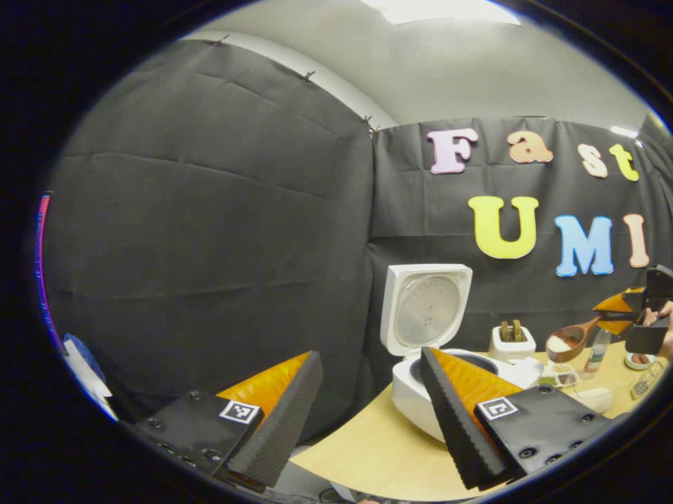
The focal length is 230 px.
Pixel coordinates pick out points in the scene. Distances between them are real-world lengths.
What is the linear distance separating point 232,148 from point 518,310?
54.20 inches

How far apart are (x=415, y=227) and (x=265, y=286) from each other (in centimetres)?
79.8

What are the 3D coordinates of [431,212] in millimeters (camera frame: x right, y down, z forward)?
(482, -235, 1057)

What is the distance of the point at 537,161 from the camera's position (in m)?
0.700

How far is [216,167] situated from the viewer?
0.616m

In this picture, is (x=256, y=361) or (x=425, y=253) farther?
(x=425, y=253)

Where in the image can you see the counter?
[372,448]

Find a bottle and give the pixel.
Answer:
(595, 353)

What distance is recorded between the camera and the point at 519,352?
0.429m

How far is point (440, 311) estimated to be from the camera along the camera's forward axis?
53.5 cm

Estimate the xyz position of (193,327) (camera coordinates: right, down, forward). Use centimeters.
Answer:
(-45.4, 26.0, 55.8)

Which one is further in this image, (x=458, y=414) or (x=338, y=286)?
(x=338, y=286)

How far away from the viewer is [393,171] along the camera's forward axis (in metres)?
1.243

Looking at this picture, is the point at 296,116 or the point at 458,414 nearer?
the point at 458,414

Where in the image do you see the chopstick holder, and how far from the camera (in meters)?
(512,343), 0.471 meters

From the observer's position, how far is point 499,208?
0.835m

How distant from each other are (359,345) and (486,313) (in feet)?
2.275

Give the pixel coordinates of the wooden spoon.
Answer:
[568, 341]

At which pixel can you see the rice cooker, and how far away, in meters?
(418,392), 0.342 meters

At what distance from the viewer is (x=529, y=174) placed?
2.407ft

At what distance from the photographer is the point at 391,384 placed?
1.842 ft

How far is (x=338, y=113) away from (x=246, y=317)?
4.361 ft
